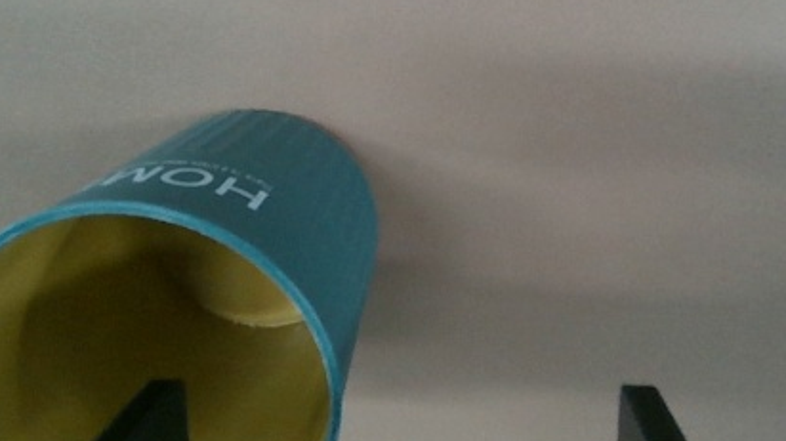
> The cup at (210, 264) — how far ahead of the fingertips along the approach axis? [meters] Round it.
That'd be 0.08 m.
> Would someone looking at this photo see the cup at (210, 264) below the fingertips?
No.
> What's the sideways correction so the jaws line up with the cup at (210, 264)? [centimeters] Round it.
7 cm to the left or so.
